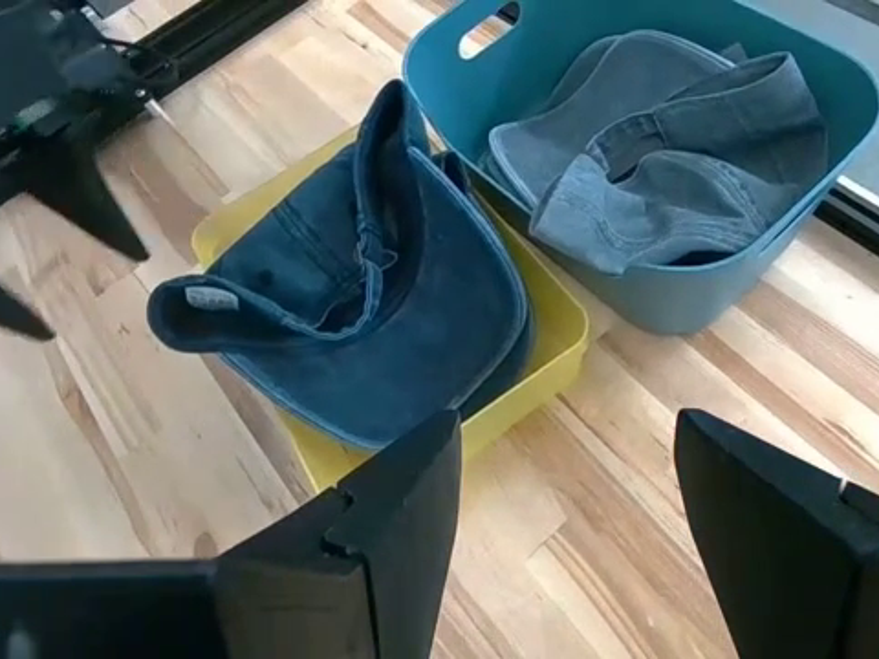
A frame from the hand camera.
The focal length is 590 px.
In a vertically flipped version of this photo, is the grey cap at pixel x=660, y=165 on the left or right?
right

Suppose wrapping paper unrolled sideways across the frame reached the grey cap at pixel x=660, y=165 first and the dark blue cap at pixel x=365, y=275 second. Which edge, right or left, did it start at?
right

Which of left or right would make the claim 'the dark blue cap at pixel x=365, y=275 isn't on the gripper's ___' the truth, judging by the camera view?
right

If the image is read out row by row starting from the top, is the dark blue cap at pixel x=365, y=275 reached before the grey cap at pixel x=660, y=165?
no

